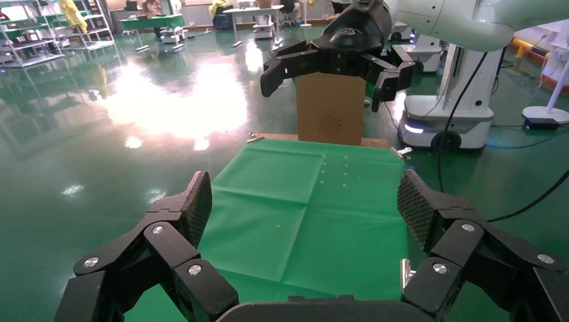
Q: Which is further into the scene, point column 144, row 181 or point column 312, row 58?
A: point column 144, row 181
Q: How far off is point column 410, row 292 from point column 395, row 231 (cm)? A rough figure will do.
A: 68
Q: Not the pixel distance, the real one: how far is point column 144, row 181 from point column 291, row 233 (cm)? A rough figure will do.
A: 147
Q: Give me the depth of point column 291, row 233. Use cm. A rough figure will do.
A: 71
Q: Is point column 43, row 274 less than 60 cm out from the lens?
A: no
